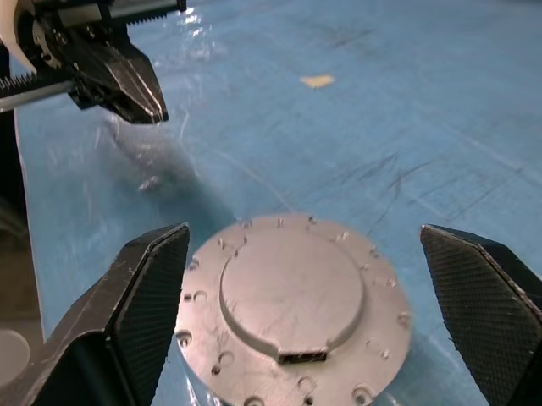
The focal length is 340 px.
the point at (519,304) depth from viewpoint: 64mm
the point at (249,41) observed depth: 409mm
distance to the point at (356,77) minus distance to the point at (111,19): 152mm
